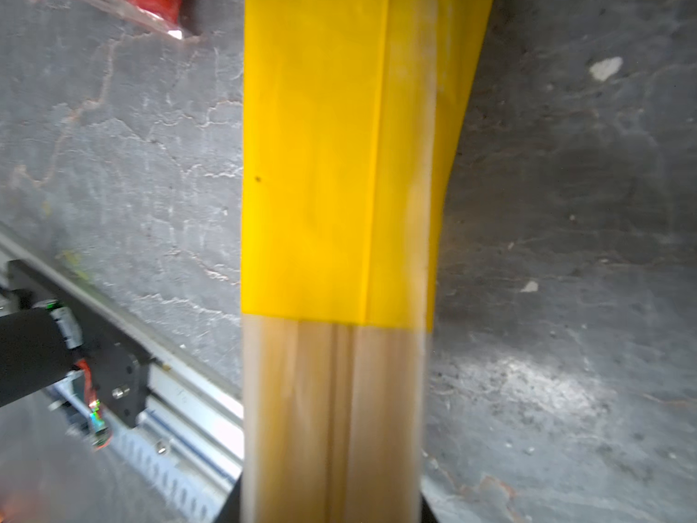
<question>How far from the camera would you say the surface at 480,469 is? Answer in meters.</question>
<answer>The depth is 0.148 m.</answer>
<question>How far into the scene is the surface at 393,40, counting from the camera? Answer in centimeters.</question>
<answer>6.3 cm or so.</answer>
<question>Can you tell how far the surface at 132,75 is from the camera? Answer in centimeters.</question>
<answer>Roughly 18.8 cm from the viewpoint.</answer>
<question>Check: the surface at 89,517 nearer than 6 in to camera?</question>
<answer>nope</answer>
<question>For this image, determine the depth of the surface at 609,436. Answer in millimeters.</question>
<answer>Maybe 126 mm.</answer>
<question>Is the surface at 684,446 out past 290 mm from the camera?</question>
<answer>nope</answer>
